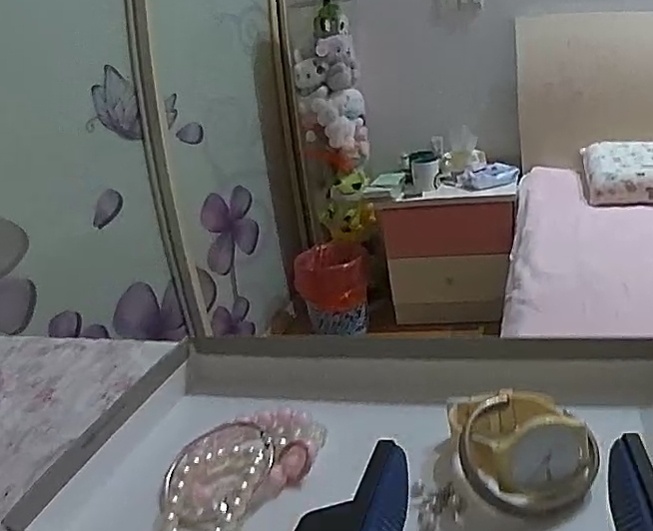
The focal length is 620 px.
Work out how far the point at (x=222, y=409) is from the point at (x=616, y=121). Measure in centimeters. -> Roughly 193.7 cm.
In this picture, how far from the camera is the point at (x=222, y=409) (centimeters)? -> Roughly 40.5 cm.
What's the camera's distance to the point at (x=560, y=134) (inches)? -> Roughly 78.9 in.
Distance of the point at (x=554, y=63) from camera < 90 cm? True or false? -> False.
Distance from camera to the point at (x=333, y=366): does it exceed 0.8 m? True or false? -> False.
